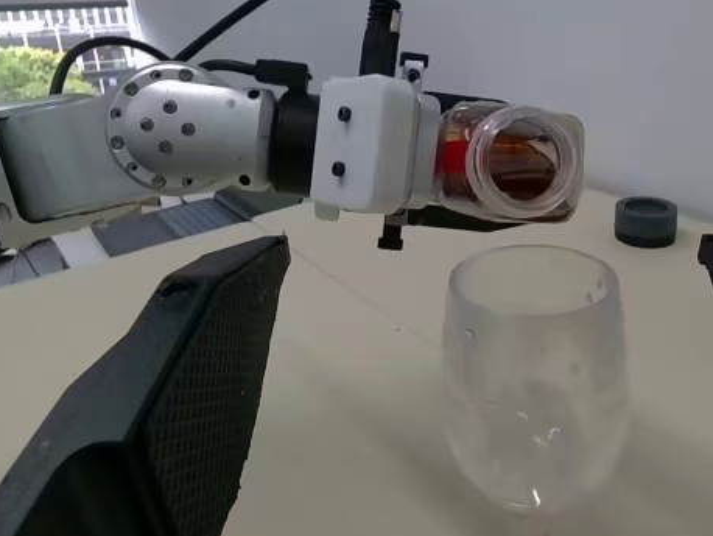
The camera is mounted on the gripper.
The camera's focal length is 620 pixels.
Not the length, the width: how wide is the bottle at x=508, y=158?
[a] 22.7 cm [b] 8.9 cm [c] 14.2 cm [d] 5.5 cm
[d]
